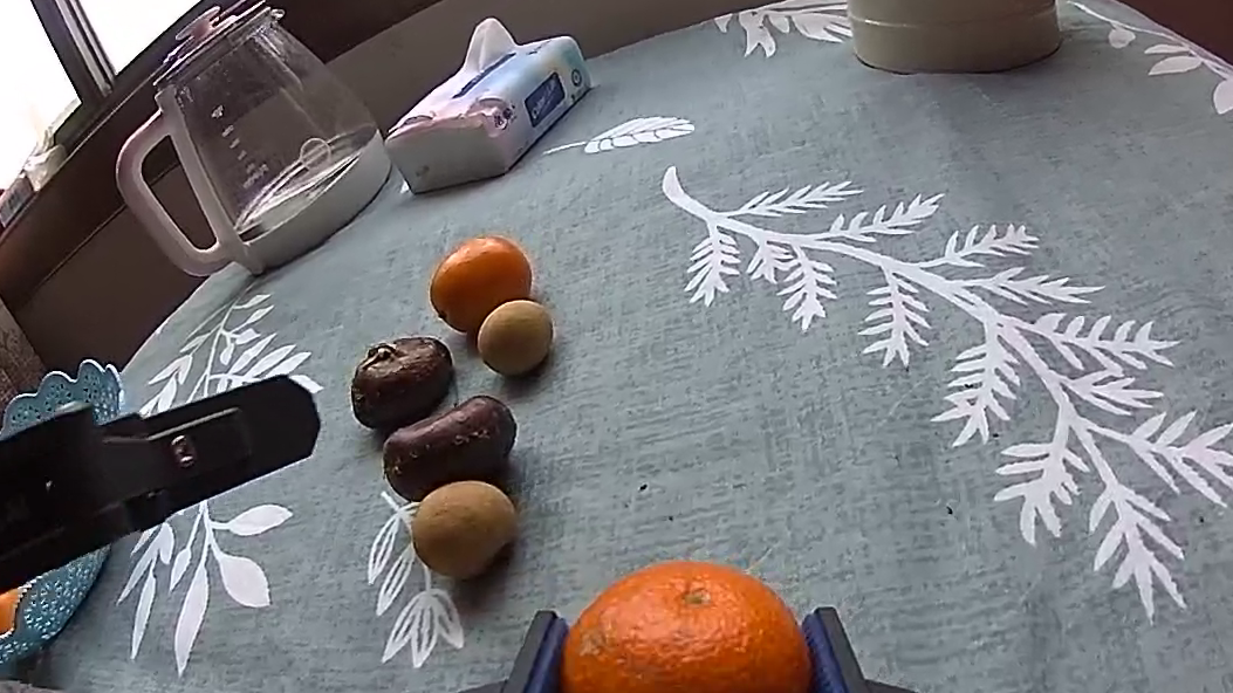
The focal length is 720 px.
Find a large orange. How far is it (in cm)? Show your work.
Pixel: (689, 663)
Opposite edges: (561, 677), (808, 677)
Size in the image = 808 − 561 = 247 px
Physical size ≈ 3.7 cm
Distance = focal length × physical size ÷ size in the image = 720 × 3.7 ÷ 247 = 10.8 cm
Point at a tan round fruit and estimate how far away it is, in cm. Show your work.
Pixel: (467, 520)
Opposite edges: (427, 495), (495, 556)
Size in the image = √((495 − 427)² + (556 − 495)²) = 91 px
Physical size ≈ 2.5 cm
Distance = focal length × physical size ÷ size in the image = 720 × 2.5 ÷ 91 = 19.8 cm
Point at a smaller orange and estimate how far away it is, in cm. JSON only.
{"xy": [487, 272], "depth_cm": 27.0}
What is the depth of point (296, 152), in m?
0.459
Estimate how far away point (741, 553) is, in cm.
17.0
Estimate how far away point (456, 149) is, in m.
0.407
